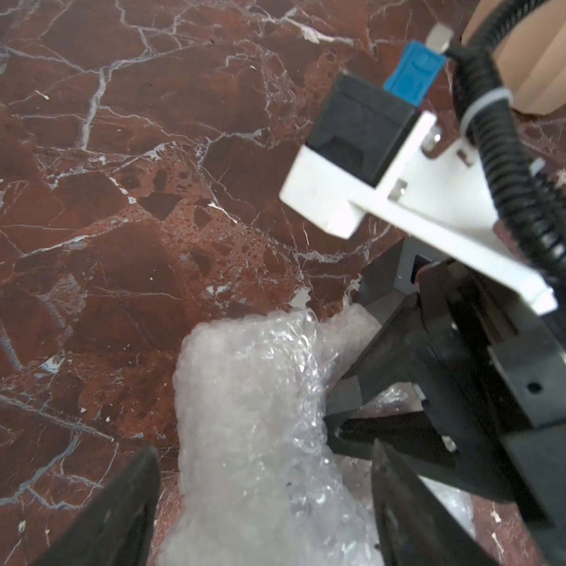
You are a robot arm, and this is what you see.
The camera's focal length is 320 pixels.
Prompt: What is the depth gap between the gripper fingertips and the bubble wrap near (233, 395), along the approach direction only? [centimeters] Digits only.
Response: 3.3

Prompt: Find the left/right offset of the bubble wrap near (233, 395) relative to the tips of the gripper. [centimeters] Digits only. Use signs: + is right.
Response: -1.2

